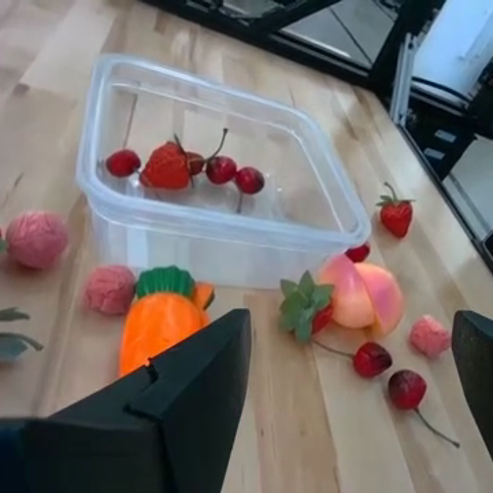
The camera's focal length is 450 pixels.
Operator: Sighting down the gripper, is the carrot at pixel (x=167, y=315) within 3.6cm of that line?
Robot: no
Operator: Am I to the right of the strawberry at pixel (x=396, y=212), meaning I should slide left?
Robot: no
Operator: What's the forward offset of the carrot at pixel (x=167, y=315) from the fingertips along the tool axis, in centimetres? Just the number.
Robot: 8.6
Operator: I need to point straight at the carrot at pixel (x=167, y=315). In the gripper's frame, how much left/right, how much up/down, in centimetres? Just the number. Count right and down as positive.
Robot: [-7.8, 4.3]
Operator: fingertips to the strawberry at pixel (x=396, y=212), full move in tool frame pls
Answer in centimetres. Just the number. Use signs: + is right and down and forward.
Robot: [6.8, 5.5, 31.3]
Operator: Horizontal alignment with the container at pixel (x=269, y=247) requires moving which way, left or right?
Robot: left
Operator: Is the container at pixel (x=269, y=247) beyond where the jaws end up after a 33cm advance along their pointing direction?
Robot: no
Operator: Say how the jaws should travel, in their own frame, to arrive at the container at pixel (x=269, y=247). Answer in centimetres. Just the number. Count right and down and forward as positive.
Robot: [-3.8, 3.5, 15.9]
